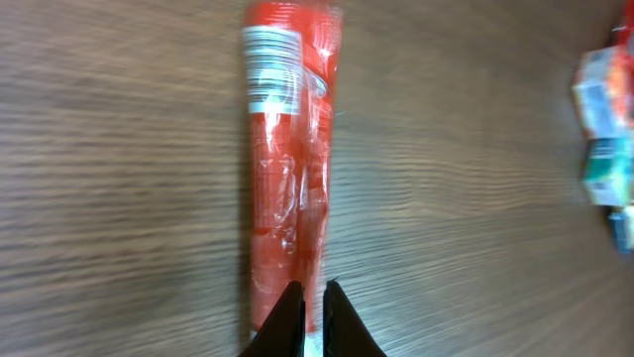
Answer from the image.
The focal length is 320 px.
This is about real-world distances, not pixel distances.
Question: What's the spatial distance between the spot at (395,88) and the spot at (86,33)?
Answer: 13.3 cm

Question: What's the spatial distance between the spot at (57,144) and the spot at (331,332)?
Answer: 9.2 cm

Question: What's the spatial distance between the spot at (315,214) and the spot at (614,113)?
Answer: 32.8 cm

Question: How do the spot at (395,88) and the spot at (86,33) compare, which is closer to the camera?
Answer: the spot at (86,33)

